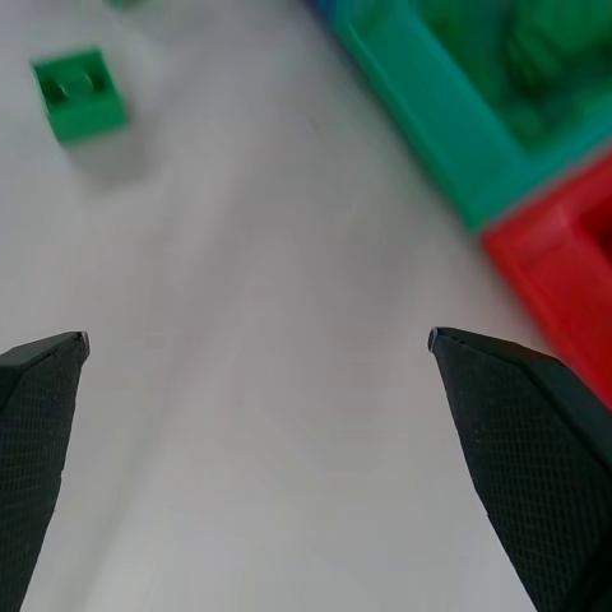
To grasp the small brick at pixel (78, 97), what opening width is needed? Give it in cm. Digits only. 3.2
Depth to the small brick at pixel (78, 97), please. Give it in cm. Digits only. 22.6
